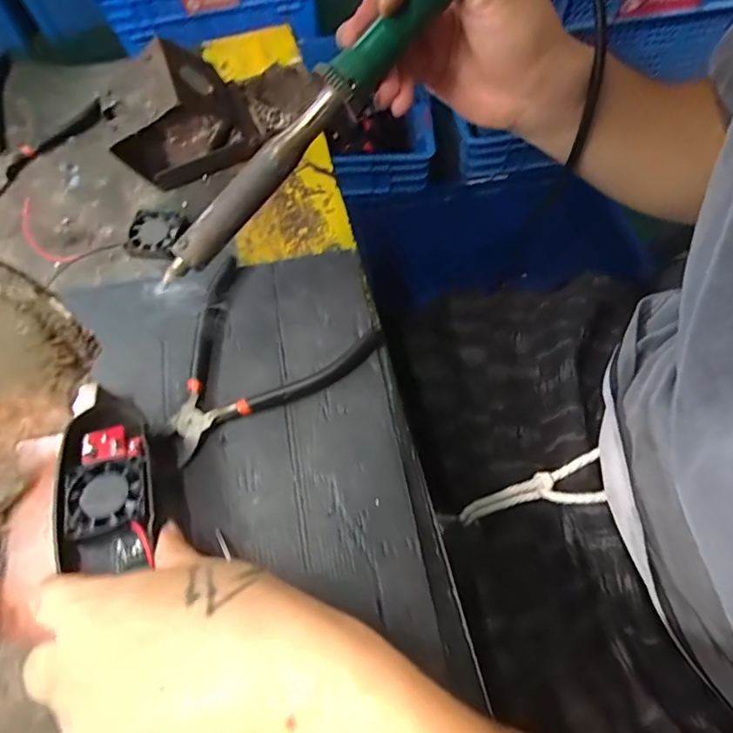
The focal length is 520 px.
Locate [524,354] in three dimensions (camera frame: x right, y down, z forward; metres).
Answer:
(0.143, -0.011, 0.468)

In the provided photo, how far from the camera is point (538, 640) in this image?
0.367m

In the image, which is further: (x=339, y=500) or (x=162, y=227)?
(x=162, y=227)

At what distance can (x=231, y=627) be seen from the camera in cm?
18.6

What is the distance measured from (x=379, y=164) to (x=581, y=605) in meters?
0.881

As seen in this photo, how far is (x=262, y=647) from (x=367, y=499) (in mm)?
136

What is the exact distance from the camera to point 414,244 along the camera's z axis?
1.132 m

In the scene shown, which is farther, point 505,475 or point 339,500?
point 505,475

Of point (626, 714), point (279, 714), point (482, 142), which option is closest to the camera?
point (279, 714)

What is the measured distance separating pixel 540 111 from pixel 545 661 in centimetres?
36.3

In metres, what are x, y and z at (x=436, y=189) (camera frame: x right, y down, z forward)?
(0.148, -0.373, 1.086)

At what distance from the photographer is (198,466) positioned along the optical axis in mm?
325

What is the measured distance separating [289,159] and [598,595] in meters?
0.357

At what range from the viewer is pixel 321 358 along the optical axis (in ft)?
1.150

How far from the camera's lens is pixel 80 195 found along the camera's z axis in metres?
0.442

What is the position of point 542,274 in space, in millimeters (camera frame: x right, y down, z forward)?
(399, -208, 1167)

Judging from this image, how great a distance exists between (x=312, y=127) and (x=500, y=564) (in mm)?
333

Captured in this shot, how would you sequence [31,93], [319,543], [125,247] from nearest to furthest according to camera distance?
[319,543] < [125,247] < [31,93]

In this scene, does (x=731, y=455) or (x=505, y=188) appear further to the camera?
(x=505, y=188)

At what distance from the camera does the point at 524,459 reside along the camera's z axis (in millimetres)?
430

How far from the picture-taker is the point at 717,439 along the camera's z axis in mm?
270

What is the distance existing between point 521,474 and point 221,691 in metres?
0.311

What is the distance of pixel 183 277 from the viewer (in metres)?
0.292
